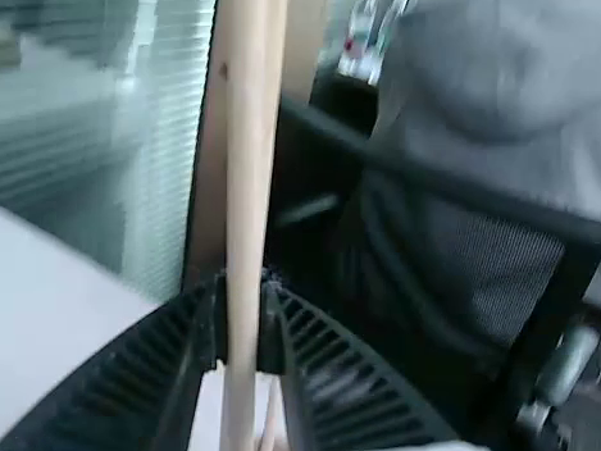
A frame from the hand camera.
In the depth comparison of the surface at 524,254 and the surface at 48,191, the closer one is the surface at 524,254.
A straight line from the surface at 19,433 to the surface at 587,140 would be 700 mm long.
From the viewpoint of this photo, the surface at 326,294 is 811 mm away.
